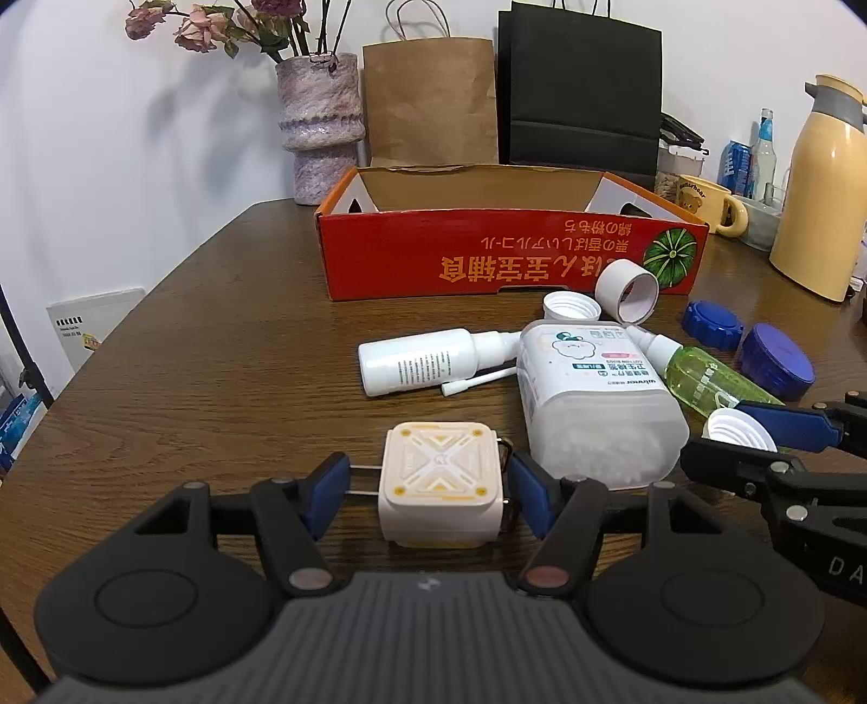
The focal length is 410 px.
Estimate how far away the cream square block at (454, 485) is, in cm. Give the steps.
Physical span ≈ 4.2 cm
Opposite edges: (379, 484), (503, 486)
Span in pixels = √((503 − 379)² + (486 − 484)²) = 124 px
Depth = focal length × physical span ÷ span in pixels = 410 × 4.2 ÷ 124 = 13.9 cm
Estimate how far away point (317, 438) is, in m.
0.198
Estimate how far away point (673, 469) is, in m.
0.169
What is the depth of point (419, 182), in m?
0.472
